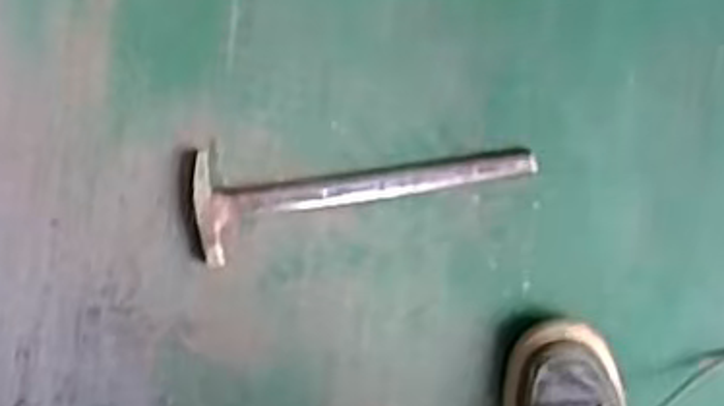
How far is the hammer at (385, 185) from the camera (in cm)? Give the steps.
Opposite edges: (190, 170), (537, 170)
Real size across the view ≈ 30.9 cm
Size in the image = 537 - 190 = 347 px
Focal length ≈ 1220 px
Distance from the camera = focal length × real size / size in the image = 1220 × 30.9 / 347 = 108.6 cm
